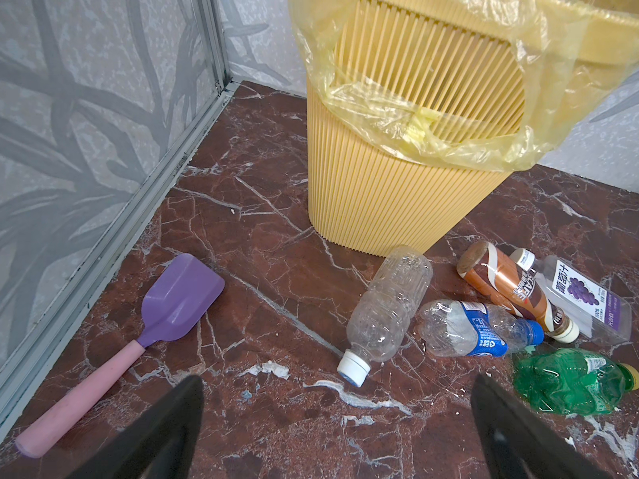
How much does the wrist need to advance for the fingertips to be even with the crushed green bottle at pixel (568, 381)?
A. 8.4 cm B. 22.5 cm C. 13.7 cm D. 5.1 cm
C. 13.7 cm
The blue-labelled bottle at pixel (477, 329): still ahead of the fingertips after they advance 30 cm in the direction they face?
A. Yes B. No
B. No
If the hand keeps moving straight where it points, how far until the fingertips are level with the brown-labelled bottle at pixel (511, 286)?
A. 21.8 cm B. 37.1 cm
A. 21.8 cm
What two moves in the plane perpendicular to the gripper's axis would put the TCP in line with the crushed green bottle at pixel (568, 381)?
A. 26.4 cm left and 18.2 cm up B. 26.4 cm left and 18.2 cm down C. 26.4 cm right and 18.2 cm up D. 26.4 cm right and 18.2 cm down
D. 26.4 cm right and 18.2 cm down
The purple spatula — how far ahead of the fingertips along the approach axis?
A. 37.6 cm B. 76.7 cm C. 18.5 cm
C. 18.5 cm
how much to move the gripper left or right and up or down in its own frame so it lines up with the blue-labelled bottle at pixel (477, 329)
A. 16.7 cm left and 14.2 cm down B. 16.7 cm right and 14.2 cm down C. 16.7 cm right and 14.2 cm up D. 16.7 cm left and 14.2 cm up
B. 16.7 cm right and 14.2 cm down
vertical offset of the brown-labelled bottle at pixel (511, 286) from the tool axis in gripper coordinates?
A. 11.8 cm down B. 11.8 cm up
A. 11.8 cm down
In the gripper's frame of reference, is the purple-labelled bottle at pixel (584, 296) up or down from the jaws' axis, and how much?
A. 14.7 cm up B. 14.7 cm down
B. 14.7 cm down
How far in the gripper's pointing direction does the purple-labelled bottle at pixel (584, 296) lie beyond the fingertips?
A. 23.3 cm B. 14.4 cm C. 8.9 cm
A. 23.3 cm
